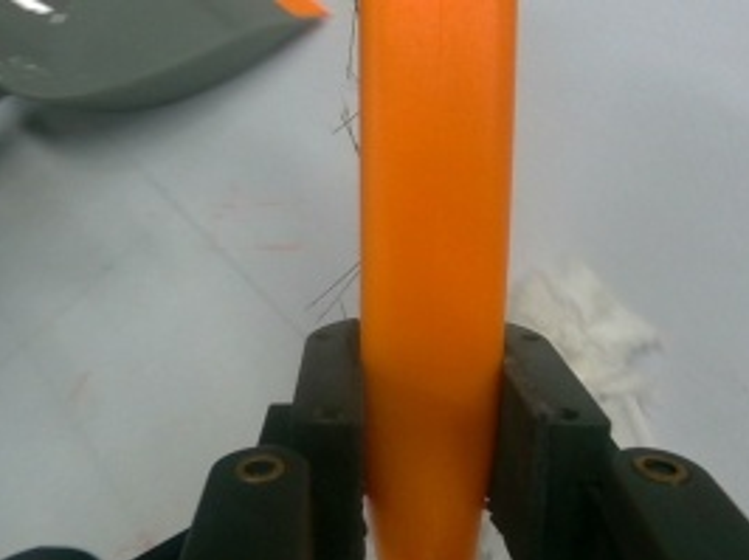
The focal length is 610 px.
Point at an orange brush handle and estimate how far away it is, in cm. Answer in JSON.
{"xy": [437, 43], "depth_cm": 7.9}
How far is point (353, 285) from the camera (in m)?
0.24
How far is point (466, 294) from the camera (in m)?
0.09
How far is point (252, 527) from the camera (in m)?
0.06
